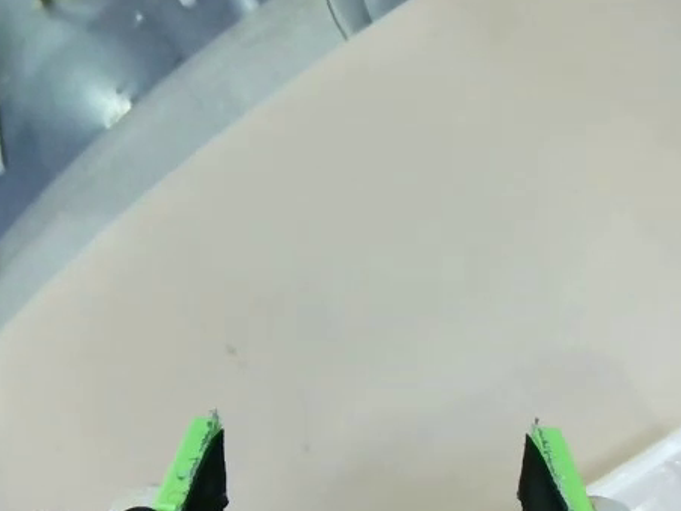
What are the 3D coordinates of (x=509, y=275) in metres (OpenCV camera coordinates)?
(0.112, 0.012, 0.351)

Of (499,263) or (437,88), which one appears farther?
(437,88)

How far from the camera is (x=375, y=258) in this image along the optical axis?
1.256 feet

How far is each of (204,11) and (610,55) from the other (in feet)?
5.06

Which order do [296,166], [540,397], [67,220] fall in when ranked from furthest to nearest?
[67,220] → [296,166] → [540,397]

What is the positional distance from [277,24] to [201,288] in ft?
4.27

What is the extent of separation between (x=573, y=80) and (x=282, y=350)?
0.979 ft

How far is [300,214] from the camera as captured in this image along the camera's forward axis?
0.41 meters

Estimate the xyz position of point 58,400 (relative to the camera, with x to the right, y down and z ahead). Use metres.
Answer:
(-0.254, 0.125, 0.434)

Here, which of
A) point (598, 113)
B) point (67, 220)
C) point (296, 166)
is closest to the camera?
point (598, 113)

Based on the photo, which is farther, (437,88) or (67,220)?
(67,220)

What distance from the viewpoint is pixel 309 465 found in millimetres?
352

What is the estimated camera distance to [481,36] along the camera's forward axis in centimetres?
41.4

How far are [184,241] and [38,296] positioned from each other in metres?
0.18

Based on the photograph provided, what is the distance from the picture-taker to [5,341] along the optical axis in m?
0.48

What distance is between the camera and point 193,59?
1.57 meters

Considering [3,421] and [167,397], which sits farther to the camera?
[3,421]

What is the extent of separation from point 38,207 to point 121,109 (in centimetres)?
42.2

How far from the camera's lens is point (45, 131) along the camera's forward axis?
1.70 metres

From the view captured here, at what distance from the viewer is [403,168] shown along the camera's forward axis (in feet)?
1.31

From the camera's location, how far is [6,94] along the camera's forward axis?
6.107ft

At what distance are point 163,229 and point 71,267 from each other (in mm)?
109

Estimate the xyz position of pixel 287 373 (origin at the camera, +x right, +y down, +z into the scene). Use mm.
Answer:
(-38, 82, 377)
